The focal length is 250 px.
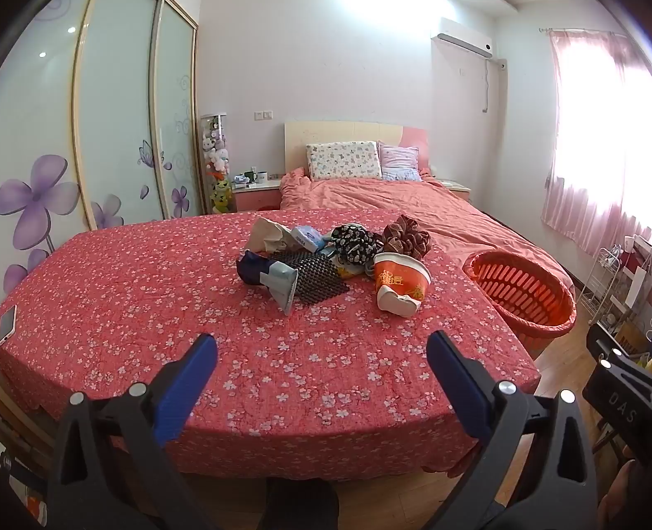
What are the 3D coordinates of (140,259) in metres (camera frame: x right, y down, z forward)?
(-0.396, -0.013, 0.437)

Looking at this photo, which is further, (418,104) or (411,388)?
(418,104)

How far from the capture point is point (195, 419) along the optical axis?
0.18 metres

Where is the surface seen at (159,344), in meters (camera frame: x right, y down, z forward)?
(-0.207, 0.098, 0.254)

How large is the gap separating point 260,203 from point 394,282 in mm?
2007

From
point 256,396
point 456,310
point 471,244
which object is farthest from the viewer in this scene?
point 471,244

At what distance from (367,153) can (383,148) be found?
0.21m

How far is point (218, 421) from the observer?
0.19 m

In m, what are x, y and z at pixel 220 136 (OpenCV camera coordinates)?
(-0.955, -1.172, 1.955)

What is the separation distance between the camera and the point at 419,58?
1.90 metres

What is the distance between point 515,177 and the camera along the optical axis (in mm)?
2274

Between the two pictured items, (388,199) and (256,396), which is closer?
(256,396)

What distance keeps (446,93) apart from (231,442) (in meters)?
3.22

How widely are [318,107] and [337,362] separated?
8.109 feet

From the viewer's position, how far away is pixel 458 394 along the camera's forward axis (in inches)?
3.06

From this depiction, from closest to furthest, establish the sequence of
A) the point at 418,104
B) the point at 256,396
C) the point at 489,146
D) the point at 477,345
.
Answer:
the point at 256,396
the point at 477,345
the point at 418,104
the point at 489,146

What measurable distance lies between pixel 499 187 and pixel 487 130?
0.76 m

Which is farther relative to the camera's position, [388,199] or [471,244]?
[388,199]

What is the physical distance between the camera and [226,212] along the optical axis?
2.31 metres

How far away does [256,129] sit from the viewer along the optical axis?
212.9 centimetres

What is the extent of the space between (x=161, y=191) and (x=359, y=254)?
1.73 metres

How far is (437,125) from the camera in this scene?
233.7cm

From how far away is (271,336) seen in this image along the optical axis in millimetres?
288
